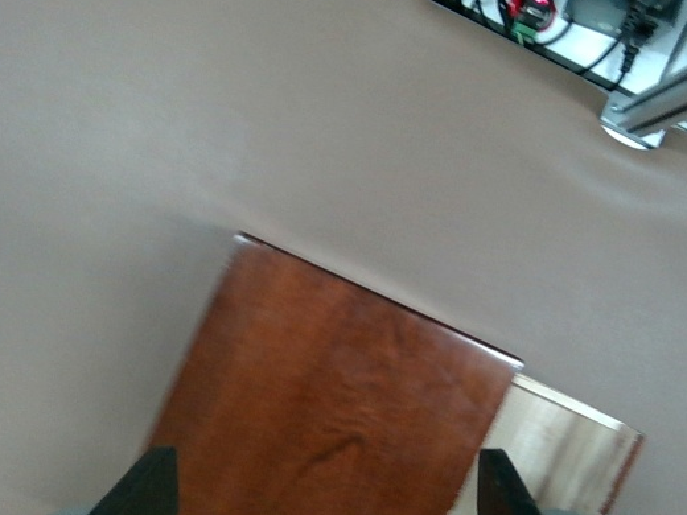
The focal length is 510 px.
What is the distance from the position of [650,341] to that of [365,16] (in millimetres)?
543

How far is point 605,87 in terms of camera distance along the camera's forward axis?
640 mm

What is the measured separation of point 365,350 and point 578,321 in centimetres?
35.1

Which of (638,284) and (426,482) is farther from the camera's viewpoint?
(638,284)

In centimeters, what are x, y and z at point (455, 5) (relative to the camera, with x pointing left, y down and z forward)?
(-13.8, -31.1, 64.1)

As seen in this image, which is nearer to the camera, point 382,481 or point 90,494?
point 382,481

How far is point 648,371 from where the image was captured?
63.3 centimetres

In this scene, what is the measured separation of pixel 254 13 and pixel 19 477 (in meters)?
0.635

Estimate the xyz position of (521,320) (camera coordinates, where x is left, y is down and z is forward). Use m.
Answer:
(-0.223, 0.079, 0.631)

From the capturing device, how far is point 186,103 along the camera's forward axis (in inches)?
24.87

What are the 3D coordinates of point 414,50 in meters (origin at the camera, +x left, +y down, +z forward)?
(-0.087, -0.253, 0.636)

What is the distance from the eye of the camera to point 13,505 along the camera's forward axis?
0.622 metres

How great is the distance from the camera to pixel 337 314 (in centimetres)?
41.8

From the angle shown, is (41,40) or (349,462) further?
(41,40)

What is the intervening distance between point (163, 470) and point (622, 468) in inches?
17.75

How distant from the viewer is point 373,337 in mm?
418

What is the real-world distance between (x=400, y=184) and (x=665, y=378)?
1.380 feet

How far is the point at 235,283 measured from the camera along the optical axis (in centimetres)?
41.8

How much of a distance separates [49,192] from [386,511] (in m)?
0.531

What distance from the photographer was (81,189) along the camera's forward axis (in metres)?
0.629

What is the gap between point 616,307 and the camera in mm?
634
